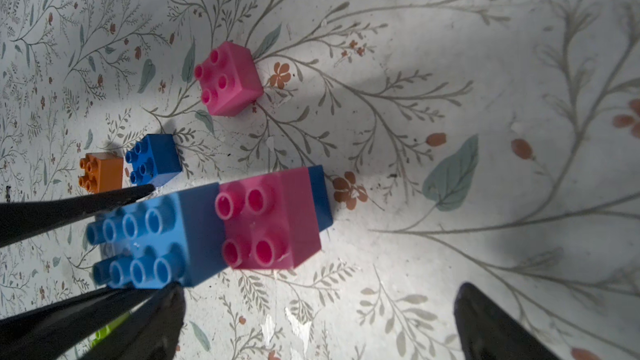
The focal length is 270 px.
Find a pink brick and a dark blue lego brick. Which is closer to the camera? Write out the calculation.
Pink brick: at (226, 75), depth ≈ 15.6 cm
Dark blue lego brick: at (153, 156), depth ≈ 20.4 cm
Compare the depths: 15.6 < 20.4
Closer to the camera: pink brick
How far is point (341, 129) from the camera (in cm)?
14.6
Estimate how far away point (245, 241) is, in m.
0.10
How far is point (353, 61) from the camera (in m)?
0.14
